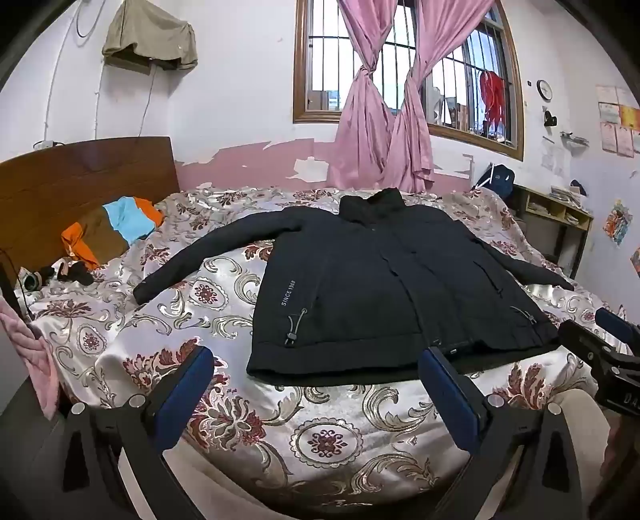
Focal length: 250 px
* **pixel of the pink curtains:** 384,132
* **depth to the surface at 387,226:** 0.674m.
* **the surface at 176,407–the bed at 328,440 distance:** 0.225m.
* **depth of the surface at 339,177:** 1.441m.
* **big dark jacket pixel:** 384,288
